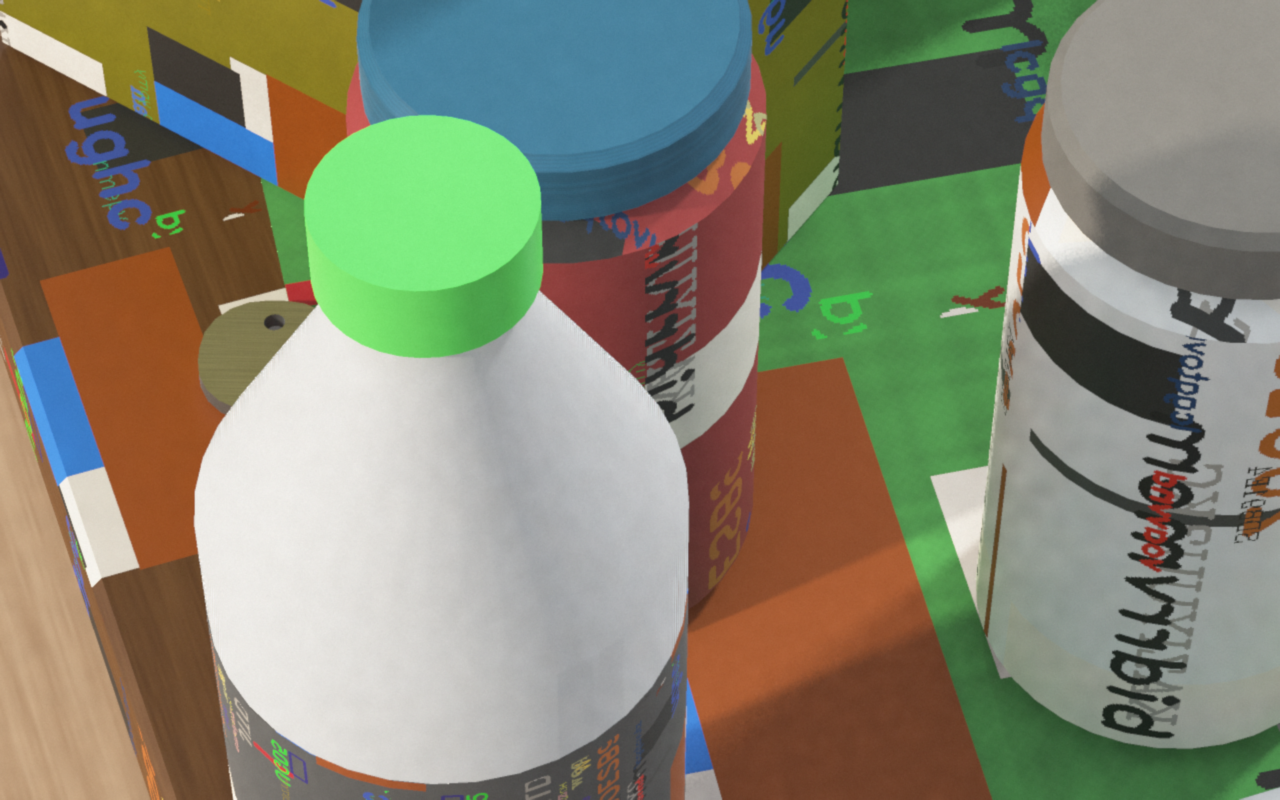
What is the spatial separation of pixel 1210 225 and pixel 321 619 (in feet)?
0.497

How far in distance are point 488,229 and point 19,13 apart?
0.312m

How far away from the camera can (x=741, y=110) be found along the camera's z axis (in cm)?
62.4

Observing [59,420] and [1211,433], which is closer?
[1211,433]

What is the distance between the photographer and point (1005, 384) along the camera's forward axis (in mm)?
650

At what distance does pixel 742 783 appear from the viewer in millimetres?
685

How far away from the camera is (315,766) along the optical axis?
0.546 metres

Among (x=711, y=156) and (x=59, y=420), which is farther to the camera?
(x=59, y=420)

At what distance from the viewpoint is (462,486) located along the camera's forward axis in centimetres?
51.4

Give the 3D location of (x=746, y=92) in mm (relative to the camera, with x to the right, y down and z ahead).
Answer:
(17, -49, 625)

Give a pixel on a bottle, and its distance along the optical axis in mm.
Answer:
(443, 511), 515 mm

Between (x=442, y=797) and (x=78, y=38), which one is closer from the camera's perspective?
(x=442, y=797)

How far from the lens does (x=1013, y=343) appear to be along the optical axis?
639mm

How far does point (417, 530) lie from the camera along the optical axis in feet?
1.693

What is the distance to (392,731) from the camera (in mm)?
532

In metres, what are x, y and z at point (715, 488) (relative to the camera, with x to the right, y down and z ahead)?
(0.013, 0.015, 0.681)

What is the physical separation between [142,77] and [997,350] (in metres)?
0.176

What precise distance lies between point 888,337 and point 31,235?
167 mm
